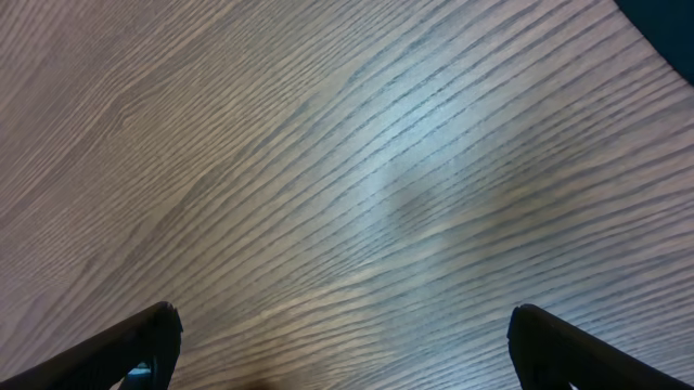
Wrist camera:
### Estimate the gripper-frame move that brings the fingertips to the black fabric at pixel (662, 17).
16.3 cm to the right / 7.9 cm up / 13.1 cm forward

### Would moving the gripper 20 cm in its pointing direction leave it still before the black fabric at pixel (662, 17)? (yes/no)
no

